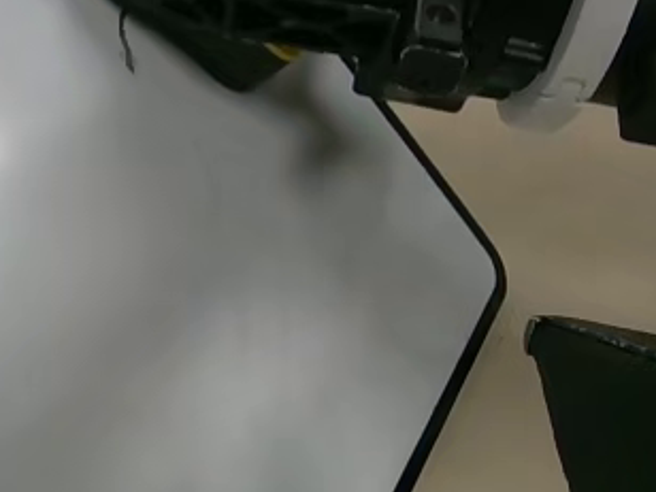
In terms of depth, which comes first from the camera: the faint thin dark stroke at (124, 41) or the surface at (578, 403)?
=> the surface at (578, 403)
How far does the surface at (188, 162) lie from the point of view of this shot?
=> 0.232 meters
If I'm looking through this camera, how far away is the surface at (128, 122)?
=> 0.223 meters
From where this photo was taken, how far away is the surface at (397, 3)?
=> 0.205 meters
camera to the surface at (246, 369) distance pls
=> 0.237 meters
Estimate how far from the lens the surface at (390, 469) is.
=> 0.247 meters
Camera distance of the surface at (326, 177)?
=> 0.269 meters
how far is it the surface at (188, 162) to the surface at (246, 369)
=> 0.060 meters
